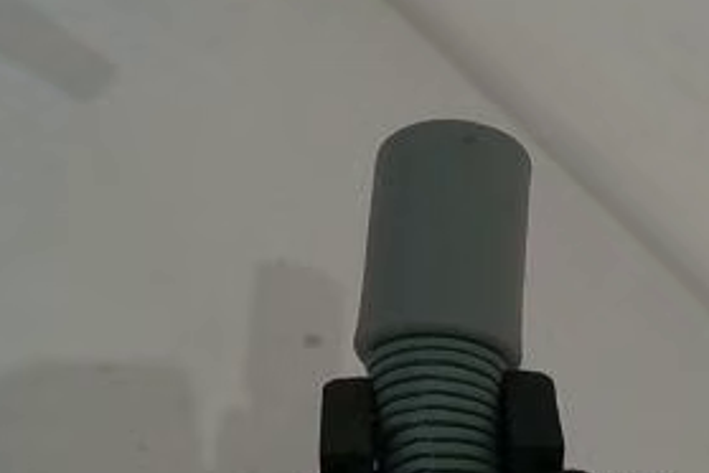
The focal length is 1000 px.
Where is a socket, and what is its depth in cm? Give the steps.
Position in the image: (451, 237)
Edges: (368, 236), (528, 245)
Size in the image = sqrt((528 - 368)^2 + (245 - 236)^2) = 160 px
True size: about 2.9 cm
Distance = focal length * true size / size in the image = 1000 * 2.9 / 160 = 18.1 cm
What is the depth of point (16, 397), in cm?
23.3
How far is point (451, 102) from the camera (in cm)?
34.1
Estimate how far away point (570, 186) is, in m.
0.336
